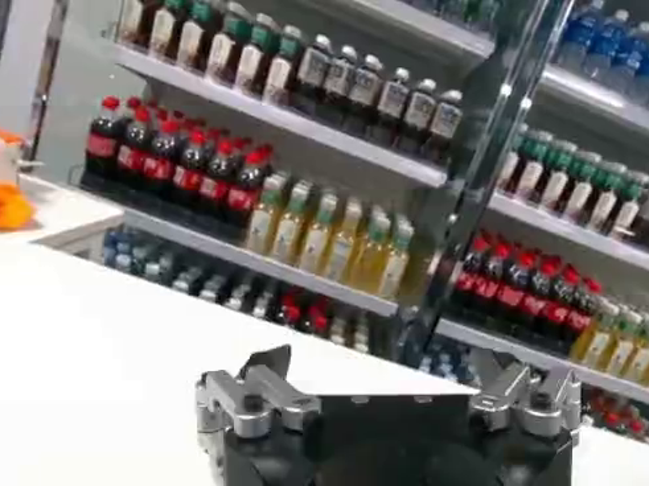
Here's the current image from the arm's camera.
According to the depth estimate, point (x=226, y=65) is 43 inches from the camera.
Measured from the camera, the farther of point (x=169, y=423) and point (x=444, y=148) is point (x=444, y=148).
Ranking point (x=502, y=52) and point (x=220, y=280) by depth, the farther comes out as point (x=220, y=280).
